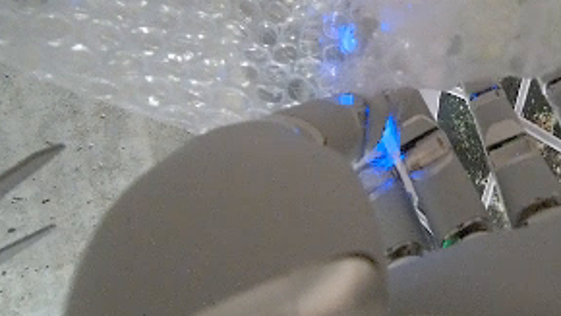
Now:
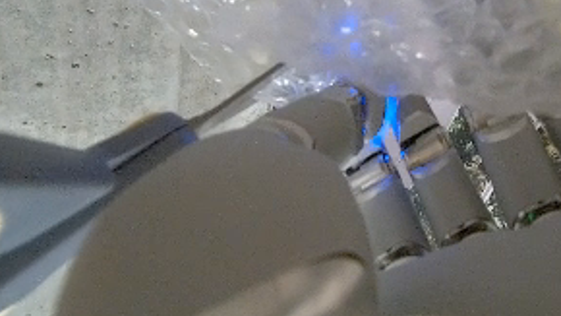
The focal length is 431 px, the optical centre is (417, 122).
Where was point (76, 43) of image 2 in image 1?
[41, 178]
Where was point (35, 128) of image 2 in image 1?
[17, 276]
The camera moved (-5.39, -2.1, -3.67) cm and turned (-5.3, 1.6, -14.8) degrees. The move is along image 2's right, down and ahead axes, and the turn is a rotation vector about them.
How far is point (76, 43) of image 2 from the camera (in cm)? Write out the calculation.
Match in image 1: (41, 178)
Lens distortion: small, but non-square pixels can throw off triangulation
Depth by eye ≈ 71.8 cm
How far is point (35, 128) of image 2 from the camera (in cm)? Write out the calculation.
Match in image 1: (17, 276)
Lens distortion: small, but non-square pixels can throw off triangulation
Depth by eye ≈ 74.7 cm
